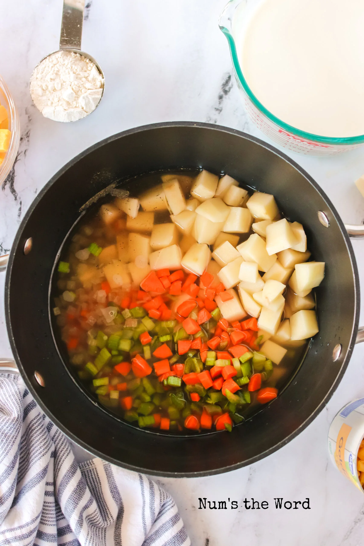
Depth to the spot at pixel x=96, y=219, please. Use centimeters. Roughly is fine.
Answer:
48 cm
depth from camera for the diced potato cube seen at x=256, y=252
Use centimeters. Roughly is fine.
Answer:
45 cm
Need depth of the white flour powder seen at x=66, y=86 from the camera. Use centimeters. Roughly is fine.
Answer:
44 cm
